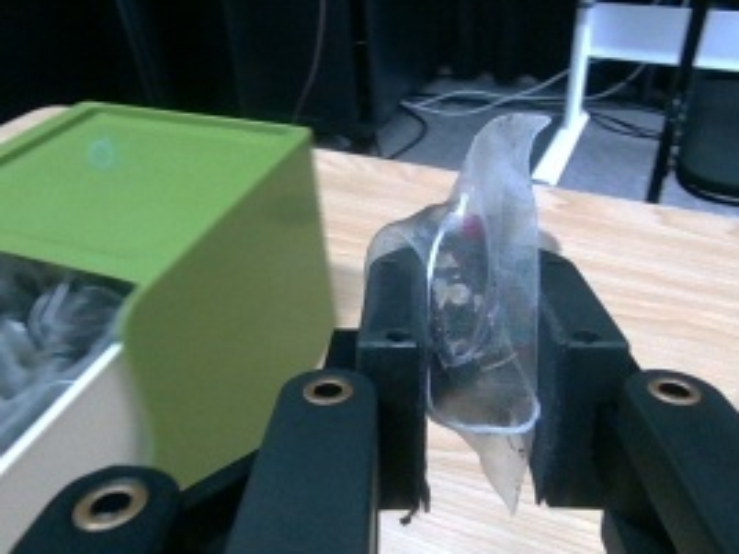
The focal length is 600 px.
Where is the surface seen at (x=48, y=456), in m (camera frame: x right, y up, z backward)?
(-0.091, -0.051, -0.176)

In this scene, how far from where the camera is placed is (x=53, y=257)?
0.694ft

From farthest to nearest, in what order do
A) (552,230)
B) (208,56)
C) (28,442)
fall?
(208,56) → (552,230) → (28,442)

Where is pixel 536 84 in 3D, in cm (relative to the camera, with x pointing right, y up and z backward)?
(59.6, 68.7, -209.1)

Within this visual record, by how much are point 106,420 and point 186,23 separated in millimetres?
1446

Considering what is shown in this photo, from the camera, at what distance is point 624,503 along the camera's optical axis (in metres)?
0.07

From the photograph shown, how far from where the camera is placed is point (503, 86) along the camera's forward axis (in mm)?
2142

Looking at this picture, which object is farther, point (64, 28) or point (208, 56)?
point (208, 56)

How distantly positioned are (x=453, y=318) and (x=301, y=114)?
5.285 feet

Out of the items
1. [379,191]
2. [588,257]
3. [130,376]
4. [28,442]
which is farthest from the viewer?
[379,191]

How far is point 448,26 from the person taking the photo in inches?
83.01

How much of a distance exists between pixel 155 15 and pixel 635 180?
1278 millimetres

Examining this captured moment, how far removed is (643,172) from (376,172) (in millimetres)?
1332

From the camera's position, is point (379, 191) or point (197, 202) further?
point (379, 191)

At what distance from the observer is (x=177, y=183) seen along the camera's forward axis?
0.842ft

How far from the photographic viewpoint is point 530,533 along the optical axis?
0.25 metres

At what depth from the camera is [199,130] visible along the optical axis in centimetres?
29.9

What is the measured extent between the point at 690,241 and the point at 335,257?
9.65 inches

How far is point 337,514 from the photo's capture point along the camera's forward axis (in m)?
0.05

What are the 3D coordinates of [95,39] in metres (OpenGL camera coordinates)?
(-0.638, 0.555, -1.432)

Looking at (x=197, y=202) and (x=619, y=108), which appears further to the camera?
(x=619, y=108)

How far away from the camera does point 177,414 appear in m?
0.22

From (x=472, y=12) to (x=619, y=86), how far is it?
22.05 inches
